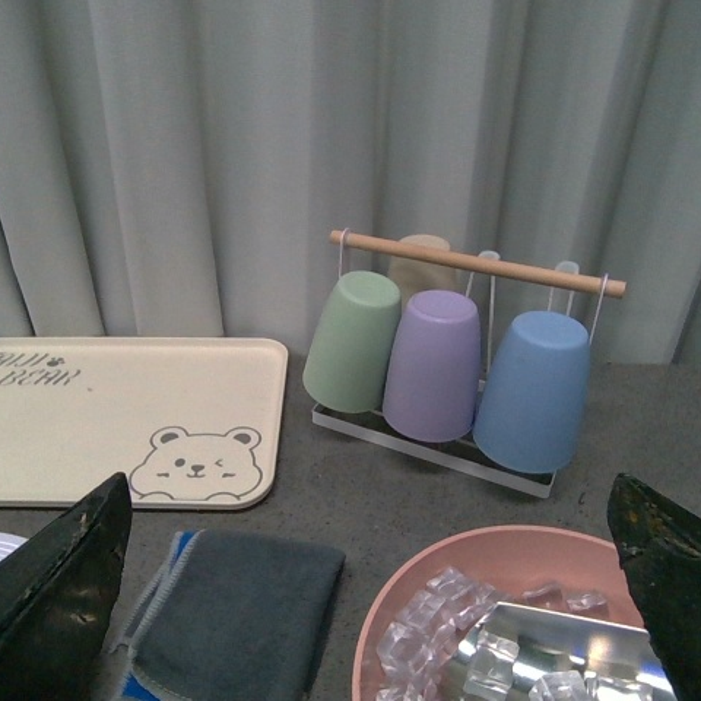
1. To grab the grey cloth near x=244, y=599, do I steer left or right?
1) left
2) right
1)
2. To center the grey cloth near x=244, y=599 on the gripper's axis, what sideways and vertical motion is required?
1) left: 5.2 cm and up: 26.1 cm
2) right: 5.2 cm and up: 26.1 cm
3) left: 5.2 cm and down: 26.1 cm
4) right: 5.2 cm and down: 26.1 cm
3)
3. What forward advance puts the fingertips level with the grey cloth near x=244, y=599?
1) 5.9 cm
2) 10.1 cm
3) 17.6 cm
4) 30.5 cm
3)
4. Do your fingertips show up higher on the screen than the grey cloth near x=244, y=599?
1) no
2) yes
2)
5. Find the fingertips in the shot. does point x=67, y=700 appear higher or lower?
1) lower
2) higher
1)
